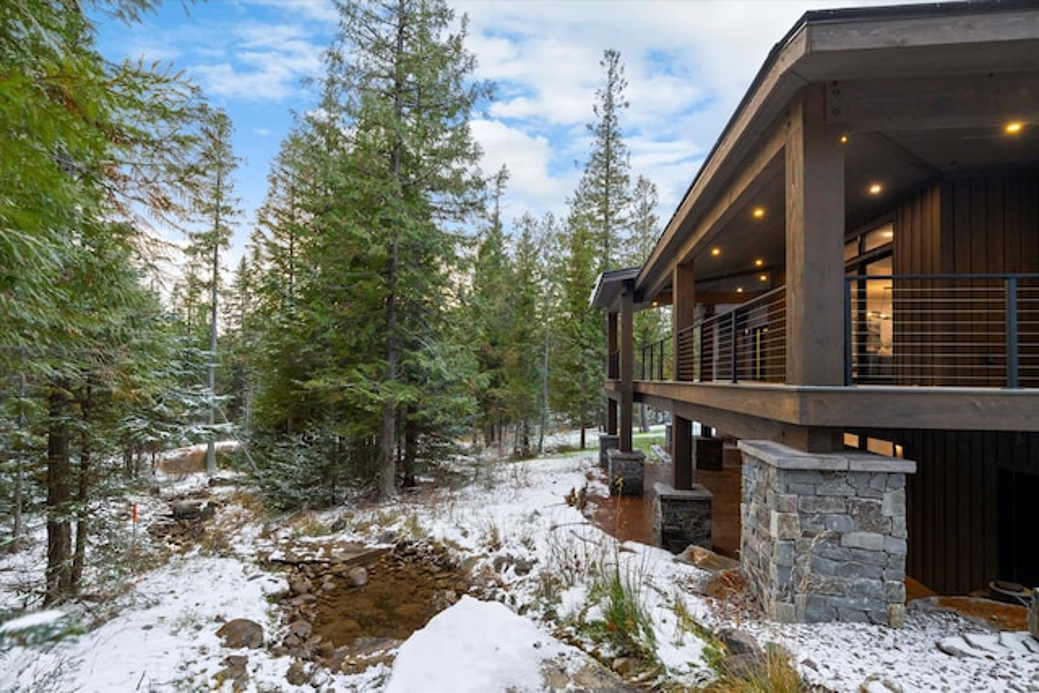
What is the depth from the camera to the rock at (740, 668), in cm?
338.1
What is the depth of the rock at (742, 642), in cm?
364.3
